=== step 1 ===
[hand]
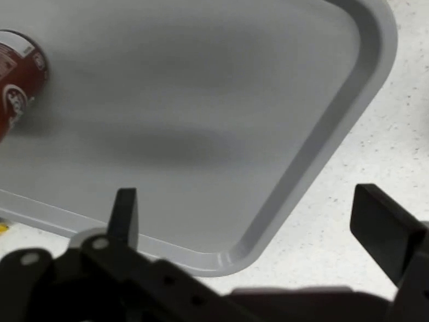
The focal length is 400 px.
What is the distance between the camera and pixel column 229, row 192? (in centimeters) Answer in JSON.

{"result_cm": 38.0}

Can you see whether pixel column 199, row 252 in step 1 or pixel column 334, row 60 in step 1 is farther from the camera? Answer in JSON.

{"result": "pixel column 199, row 252 in step 1"}

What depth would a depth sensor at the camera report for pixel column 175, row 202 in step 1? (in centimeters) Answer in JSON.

{"result_cm": 38.4}

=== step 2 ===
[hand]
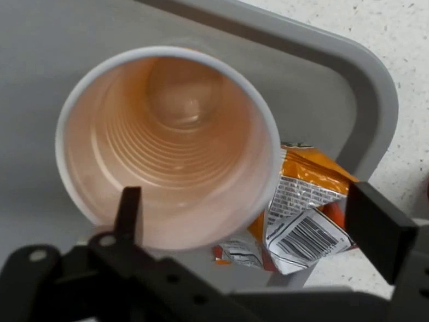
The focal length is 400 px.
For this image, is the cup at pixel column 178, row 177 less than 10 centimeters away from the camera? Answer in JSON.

{"result": false}

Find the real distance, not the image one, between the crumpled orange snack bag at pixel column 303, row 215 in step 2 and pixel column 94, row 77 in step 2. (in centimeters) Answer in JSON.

{"result_cm": 16.9}

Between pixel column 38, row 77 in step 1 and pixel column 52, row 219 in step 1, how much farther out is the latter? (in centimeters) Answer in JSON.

{"result_cm": 9.6}

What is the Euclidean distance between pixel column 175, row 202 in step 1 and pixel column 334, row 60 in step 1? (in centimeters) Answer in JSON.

{"result_cm": 18.6}

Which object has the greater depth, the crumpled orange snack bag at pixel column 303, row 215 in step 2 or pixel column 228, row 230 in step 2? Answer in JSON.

{"result": "crumpled orange snack bag at pixel column 303, row 215 in step 2"}

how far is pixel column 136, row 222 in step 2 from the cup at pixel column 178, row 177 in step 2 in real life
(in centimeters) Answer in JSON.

{"result_cm": 10.1}

